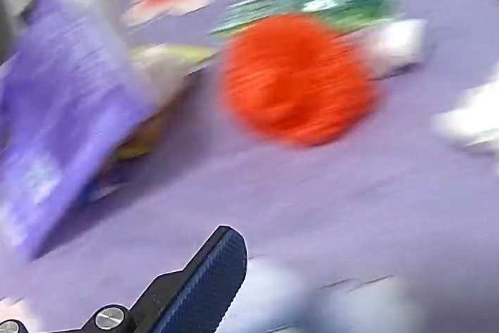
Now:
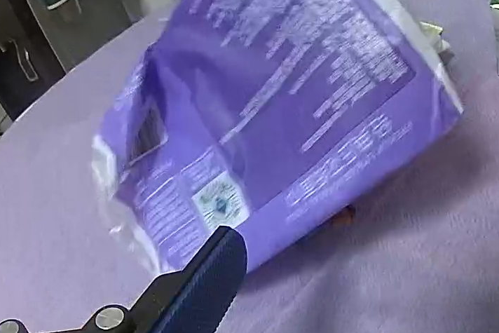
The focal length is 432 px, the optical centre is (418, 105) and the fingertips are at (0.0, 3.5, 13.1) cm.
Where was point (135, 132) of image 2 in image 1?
out of view
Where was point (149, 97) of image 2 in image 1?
[4, 114]
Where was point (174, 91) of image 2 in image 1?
[17, 109]
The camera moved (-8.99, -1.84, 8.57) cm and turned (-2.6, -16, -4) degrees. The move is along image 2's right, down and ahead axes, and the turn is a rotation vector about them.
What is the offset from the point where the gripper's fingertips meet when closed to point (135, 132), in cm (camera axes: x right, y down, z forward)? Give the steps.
Same point in image 1: out of view, so can't triangulate
Estimated depth ~ 15.1 cm
Right of the camera ~ -11.7 cm
Down from the camera ~ 1.1 cm
From the fingertips = (right, down, depth) - fingertips = (-11.7, 1.1, 15.1) - (0.0, 3.5, 13.1) = (-11.7, -2.4, 2.0) cm
Between the fingers? no
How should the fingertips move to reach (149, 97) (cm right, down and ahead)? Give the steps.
Same point in image 1: (4, 114)
Lens distortion: too large to triangulate
Estimated depth ~ 15.2 cm
Right of the camera ~ -11.0 cm
Down from the camera ~ -0.3 cm
From the fingertips = (right, down, depth) - fingertips = (-11.0, -0.3, 15.2) - (0.0, 3.5, 13.1) = (-11.0, -3.8, 2.1) cm
Between the fingers? no
